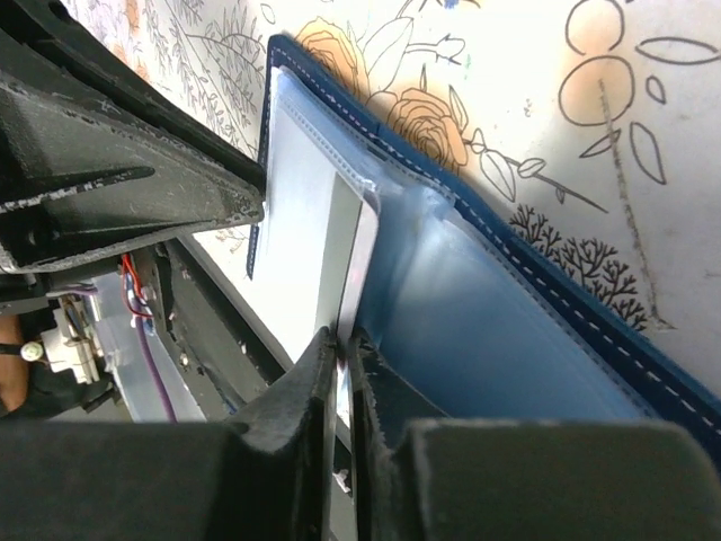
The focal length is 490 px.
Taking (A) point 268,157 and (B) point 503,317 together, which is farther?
(A) point 268,157

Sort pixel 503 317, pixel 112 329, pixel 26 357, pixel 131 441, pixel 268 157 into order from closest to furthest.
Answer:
pixel 131 441
pixel 503 317
pixel 268 157
pixel 112 329
pixel 26 357

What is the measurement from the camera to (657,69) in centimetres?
7.4

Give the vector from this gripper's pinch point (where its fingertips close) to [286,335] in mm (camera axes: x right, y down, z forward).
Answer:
(-25, 6, 48)

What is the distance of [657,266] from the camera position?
82 millimetres

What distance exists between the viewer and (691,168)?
0.074 m

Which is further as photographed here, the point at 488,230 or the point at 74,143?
the point at 74,143

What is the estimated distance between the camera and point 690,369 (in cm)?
8.2

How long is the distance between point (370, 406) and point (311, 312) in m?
0.080

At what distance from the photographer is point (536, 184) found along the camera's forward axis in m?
0.095

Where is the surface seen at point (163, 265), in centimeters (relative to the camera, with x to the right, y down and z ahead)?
(-13.1, -0.3, 32.0)

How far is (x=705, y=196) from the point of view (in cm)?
7.3

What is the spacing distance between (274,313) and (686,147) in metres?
0.158

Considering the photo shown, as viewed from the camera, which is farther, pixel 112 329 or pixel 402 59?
pixel 112 329

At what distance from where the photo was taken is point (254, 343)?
0.248m

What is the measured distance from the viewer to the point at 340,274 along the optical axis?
134 mm

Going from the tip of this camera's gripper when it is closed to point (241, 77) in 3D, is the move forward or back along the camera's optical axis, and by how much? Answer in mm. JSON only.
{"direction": "forward", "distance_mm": 27}

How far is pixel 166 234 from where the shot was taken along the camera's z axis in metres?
0.156

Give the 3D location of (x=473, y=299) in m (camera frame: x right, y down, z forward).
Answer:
(0.025, 0.006, 0.109)

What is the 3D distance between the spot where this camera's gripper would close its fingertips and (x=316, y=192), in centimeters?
4.5

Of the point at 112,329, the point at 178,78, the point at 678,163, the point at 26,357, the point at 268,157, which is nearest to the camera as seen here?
the point at 678,163

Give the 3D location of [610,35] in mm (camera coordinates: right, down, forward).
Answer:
(39, -37, 78)

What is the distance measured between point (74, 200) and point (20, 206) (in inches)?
0.60

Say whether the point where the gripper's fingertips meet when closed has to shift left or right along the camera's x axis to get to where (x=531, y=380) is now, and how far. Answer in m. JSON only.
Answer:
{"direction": "right", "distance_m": 0.041}

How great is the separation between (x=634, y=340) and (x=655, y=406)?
0.012 m

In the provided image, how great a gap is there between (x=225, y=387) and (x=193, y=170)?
0.614 ft

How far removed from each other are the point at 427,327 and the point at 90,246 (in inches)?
4.40
